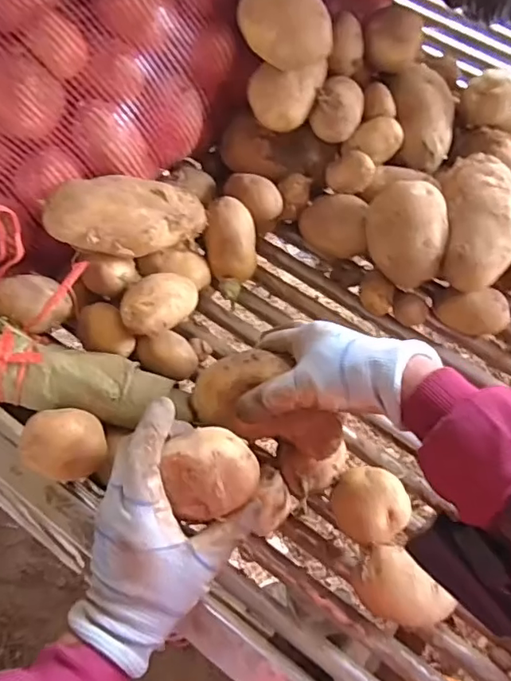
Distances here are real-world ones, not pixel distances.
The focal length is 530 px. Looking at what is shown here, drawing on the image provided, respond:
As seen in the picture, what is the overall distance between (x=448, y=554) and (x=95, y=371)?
28.1 cm

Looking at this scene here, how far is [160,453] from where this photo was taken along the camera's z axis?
0.331 metres

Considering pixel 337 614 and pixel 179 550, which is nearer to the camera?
pixel 179 550

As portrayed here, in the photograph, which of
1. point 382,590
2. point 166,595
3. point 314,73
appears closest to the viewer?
point 166,595

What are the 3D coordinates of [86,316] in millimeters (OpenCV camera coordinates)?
(-145, -21, 451)

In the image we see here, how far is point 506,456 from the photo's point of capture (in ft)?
0.919

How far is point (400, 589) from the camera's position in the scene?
38.2 centimetres

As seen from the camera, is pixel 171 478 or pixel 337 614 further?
pixel 337 614

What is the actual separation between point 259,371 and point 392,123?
30.4cm

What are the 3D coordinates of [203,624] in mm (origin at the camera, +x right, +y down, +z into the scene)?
(-36, 199, 368)

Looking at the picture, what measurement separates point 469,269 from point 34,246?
1.270 feet

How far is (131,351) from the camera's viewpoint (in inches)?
18.24

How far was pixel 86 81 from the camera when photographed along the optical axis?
429mm

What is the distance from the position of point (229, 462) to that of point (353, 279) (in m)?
0.281

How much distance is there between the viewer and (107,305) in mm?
452

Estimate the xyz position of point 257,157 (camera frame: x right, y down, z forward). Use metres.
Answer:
(0.002, -0.186, 0.536)

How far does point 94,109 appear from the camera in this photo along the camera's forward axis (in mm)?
433

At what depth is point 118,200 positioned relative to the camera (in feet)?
1.398

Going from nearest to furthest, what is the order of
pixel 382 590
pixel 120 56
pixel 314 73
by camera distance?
pixel 382 590 → pixel 120 56 → pixel 314 73

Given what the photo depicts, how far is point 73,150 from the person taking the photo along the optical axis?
1.456ft

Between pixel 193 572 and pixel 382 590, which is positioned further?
pixel 382 590

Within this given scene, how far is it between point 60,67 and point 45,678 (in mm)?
430

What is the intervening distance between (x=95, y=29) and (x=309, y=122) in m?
0.211
